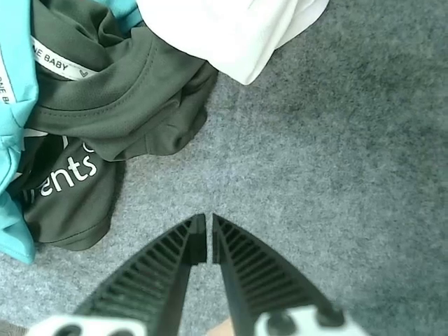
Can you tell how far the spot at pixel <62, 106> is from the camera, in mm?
It's about 187 mm away.

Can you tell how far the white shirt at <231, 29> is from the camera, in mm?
It's about 163 mm away.

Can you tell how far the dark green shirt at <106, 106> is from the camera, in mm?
It's about 196 mm away.

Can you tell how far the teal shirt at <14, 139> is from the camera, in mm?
It's about 179 mm away.

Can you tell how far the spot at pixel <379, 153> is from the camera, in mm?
It's about 226 mm away.

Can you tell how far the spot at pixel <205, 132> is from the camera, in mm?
It's about 233 mm away.

